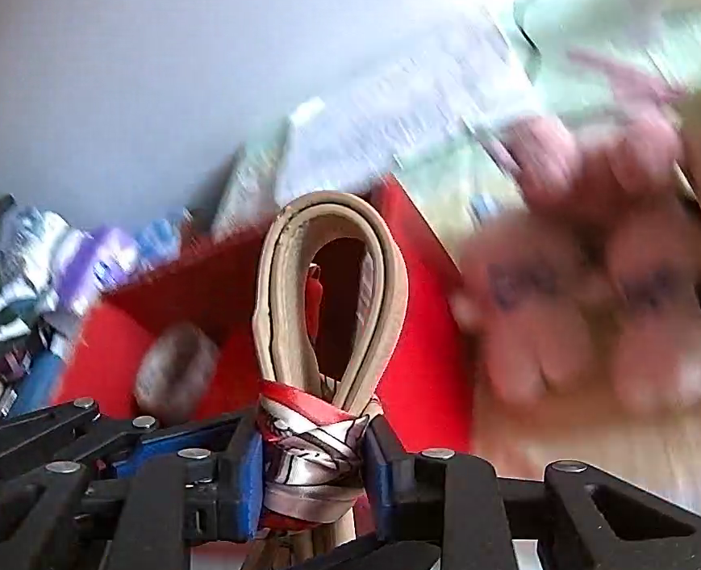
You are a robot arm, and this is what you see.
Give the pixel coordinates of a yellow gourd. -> can't see any yellow gourd
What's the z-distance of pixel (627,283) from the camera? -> around 311 millimetres
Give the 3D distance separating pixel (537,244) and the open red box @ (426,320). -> around 81 millimetres
